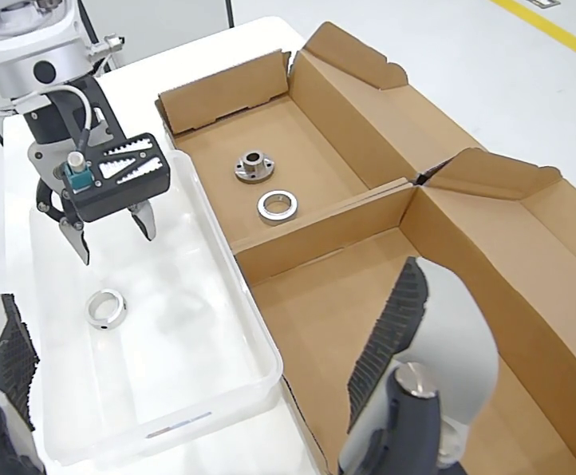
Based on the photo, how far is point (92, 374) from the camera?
1.248ft

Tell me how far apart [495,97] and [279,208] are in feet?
5.153

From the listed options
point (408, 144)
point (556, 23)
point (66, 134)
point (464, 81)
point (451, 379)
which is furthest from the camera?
point (556, 23)

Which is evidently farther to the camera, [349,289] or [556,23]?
[556,23]

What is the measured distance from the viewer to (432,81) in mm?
1816

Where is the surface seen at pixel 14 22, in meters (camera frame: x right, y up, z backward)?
(-0.190, 0.152, -0.247)

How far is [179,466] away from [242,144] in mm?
442

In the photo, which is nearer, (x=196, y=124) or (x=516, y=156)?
(x=196, y=124)

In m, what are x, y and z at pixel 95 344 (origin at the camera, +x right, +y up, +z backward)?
(-0.223, -0.122, -0.402)

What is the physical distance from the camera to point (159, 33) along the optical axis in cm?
101.3

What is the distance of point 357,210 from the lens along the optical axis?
433mm

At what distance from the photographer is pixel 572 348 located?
32.7 cm

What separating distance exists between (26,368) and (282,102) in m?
0.613

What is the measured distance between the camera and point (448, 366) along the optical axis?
0.080 meters

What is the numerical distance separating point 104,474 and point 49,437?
0.096 meters

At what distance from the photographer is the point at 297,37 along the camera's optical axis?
30.44 inches

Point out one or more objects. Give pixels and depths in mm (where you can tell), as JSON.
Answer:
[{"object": "steel ring", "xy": [90, 314]}, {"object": "flanged hub", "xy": [242, 176], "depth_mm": 541}, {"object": "clear tray", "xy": [238, 394]}]

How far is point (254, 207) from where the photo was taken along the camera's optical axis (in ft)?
1.683
